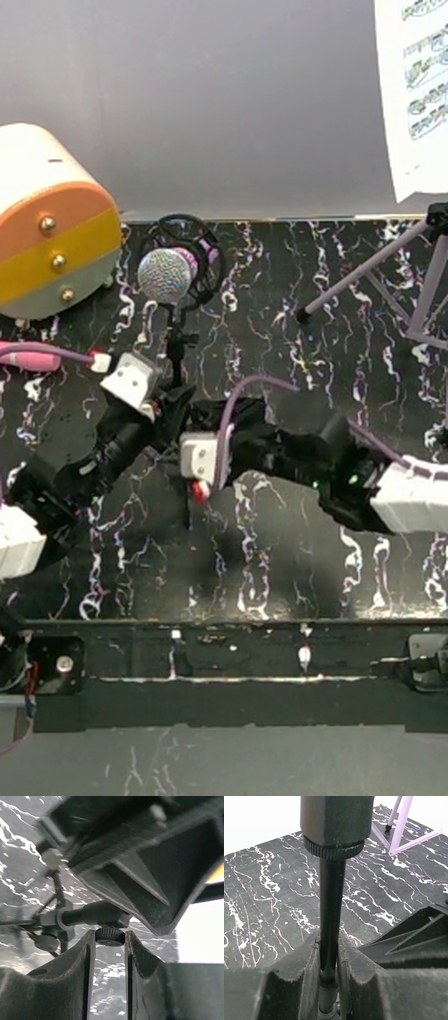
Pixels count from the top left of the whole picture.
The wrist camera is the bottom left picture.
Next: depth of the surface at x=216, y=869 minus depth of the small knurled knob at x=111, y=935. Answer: approx. -2.3 inches
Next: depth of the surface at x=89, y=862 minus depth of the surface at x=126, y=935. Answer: approx. -1.7 inches
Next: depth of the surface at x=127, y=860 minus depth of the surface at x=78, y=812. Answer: approx. 0.9 inches
